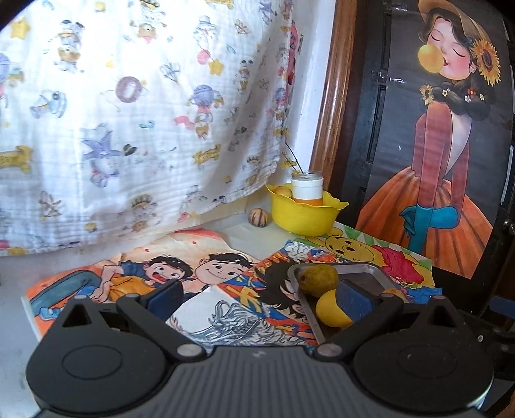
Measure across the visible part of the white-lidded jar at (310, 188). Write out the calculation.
True size ≈ 7.8 cm
Endpoints: (291, 188), (322, 188)
Apparent size = 322 − 291 = 31 px
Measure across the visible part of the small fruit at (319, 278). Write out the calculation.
True size ≈ 6.3 cm
Endpoints: (300, 289), (336, 270)
Apparent size = √((336 − 300)² + (289 − 270)²) = 41 px
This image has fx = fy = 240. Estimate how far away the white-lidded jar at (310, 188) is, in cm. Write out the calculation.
Distance = focal length × true size / apparent size = 240 × 7.8 / 31 = 60.4 cm
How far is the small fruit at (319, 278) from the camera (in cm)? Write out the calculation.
Distance = focal length × true size / apparent size = 240 × 6.3 / 41 = 36.9 cm
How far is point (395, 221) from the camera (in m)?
0.83
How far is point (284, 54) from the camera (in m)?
0.49
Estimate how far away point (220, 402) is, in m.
0.04
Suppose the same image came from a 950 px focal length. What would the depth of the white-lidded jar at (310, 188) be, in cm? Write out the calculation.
Distance = focal length × true size / apparent size = 950 × 7.8 / 31 = 239.0 cm
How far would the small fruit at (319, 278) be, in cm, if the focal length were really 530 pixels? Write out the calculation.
Distance = focal length × true size / apparent size = 530 × 6.3 / 41 = 81.4 cm
